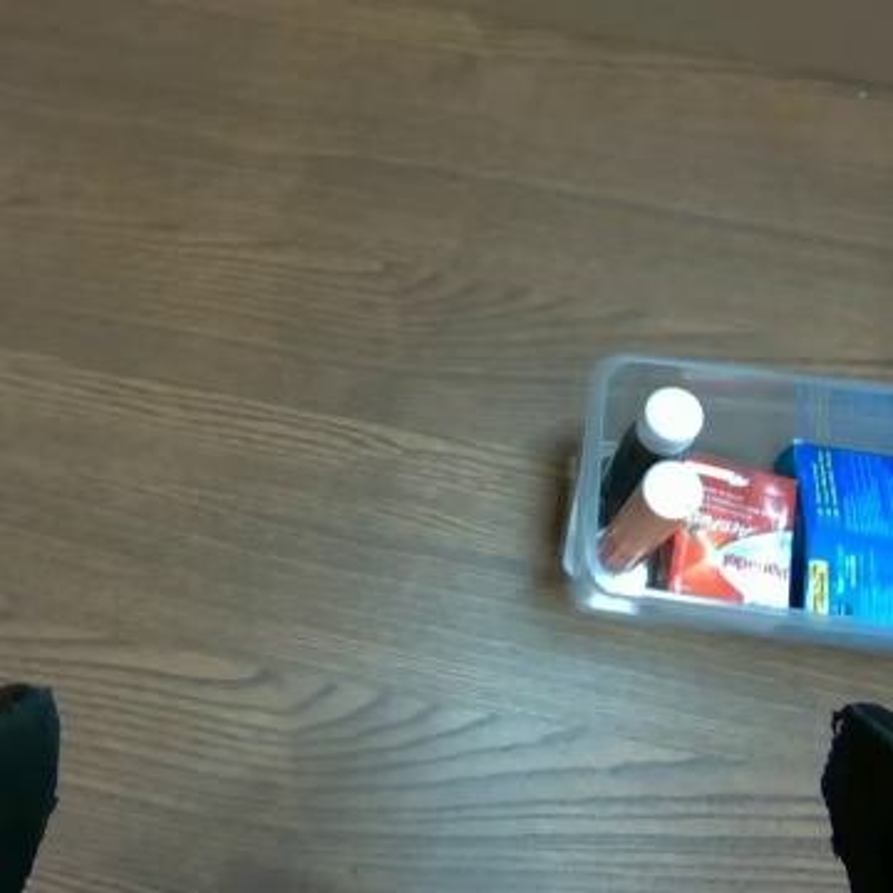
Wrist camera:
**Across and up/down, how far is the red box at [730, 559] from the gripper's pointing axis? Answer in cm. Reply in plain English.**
The in-plane displacement from the gripper axis to the red box at [730, 559] amounts to 16.6 cm right and 18.7 cm down.

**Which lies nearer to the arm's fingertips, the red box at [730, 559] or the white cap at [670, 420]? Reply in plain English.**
Should be the white cap.

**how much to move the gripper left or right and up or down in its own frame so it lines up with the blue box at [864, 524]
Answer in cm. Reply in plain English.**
The in-plane displacement from the gripper axis to the blue box at [864, 524] amounts to 24.8 cm right and 17.3 cm down.

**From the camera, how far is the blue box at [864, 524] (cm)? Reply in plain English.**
46.8 cm from the camera.

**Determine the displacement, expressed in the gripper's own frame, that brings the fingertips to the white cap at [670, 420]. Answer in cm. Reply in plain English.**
Shift 11.4 cm right, 9.1 cm down and 29.5 cm forward.

